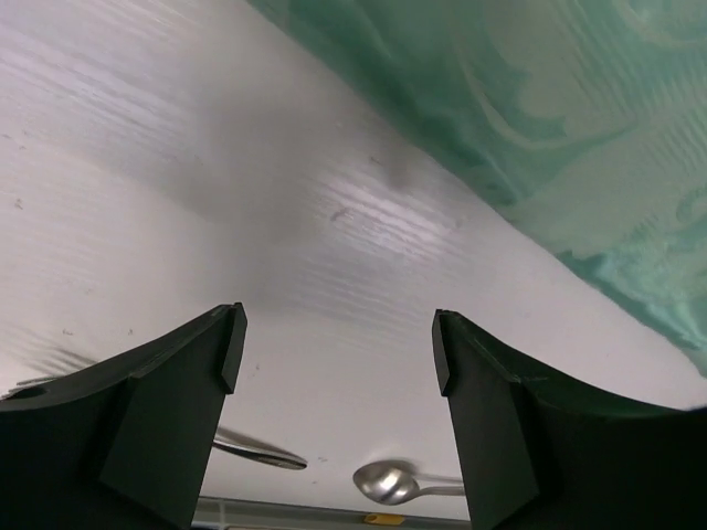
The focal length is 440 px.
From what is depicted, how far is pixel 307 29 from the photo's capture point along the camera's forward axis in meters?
0.120

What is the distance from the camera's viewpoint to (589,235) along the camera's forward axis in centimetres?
18.0

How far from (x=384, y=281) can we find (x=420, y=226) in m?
0.031

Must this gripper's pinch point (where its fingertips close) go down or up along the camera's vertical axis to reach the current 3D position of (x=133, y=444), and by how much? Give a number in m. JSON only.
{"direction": "down", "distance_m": 0.017}

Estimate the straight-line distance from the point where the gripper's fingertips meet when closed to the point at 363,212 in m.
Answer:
0.042

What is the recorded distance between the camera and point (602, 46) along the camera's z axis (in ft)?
0.420

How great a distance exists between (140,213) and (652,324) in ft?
0.828

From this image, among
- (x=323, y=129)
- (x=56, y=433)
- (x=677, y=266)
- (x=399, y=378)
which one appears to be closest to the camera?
(x=56, y=433)

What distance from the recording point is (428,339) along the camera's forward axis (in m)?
0.222

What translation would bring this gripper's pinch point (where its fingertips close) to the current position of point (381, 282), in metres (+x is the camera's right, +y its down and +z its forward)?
(0.018, -0.011, 0.039)

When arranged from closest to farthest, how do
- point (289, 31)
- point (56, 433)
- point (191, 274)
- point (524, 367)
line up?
point (56, 433) → point (524, 367) → point (289, 31) → point (191, 274)

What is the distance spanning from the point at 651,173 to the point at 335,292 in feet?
0.431

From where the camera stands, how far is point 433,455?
1.059ft

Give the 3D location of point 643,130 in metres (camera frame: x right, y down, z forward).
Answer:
(0.101, -0.048, 0.149)

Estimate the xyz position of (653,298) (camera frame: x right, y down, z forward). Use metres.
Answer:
(0.149, 0.015, 0.213)

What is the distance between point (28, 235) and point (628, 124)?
0.703ft

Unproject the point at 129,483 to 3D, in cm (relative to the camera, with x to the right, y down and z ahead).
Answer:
(-4.3, 4.1, 8.2)

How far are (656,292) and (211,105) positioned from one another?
216 millimetres

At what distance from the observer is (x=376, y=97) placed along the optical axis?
0.134m

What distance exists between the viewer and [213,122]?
13.5cm

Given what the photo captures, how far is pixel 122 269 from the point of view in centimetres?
17.0

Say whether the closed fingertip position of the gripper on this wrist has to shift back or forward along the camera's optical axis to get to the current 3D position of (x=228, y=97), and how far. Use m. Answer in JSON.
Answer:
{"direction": "back", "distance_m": 0.019}

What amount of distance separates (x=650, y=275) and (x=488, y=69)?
137 mm

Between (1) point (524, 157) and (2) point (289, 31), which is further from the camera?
(1) point (524, 157)

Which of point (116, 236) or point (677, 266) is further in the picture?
point (677, 266)

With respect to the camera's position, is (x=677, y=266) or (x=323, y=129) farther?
(x=677, y=266)

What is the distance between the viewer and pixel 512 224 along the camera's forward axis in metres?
0.172
